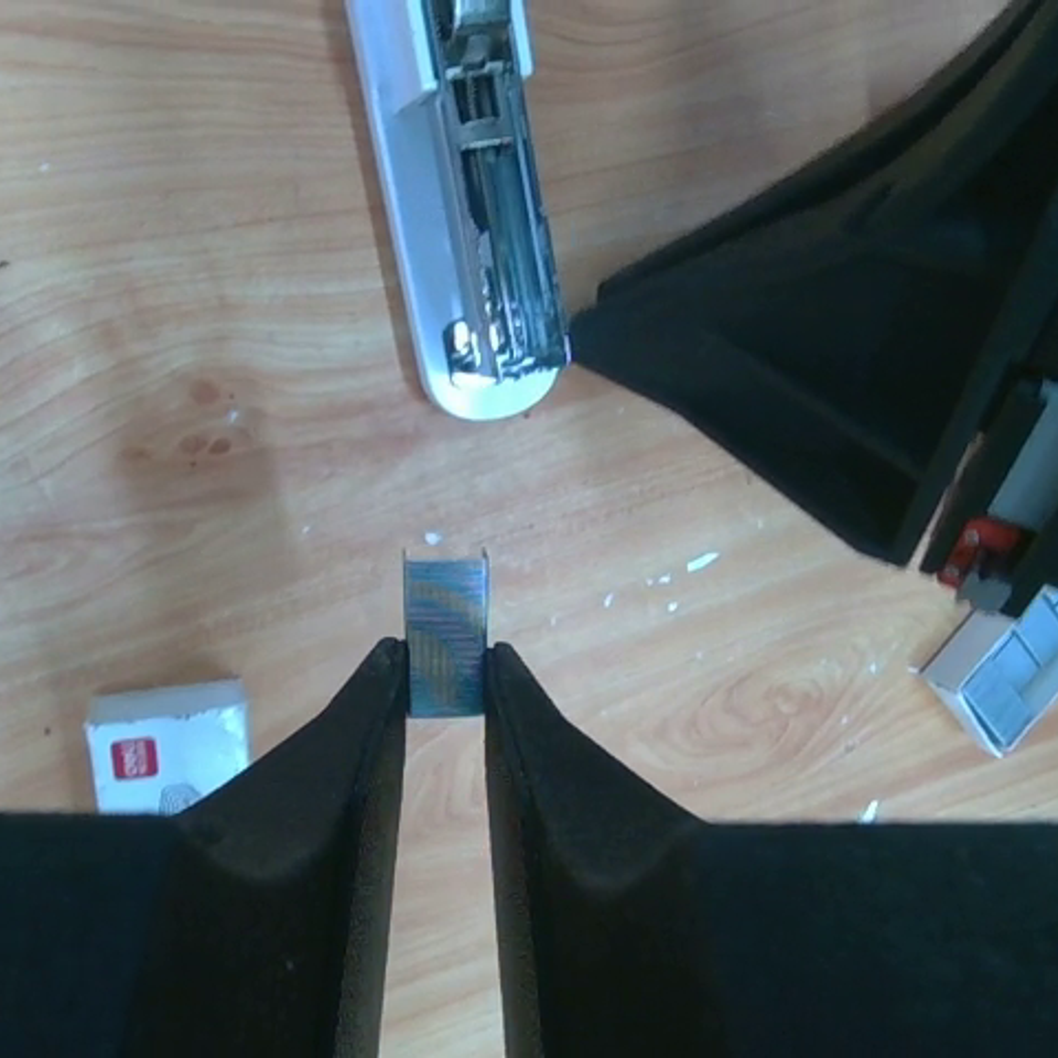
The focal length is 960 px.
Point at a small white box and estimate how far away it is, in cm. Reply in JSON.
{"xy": [166, 737], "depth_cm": 18.6}
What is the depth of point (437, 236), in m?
0.183
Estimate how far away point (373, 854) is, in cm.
8.4
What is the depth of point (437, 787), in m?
0.227
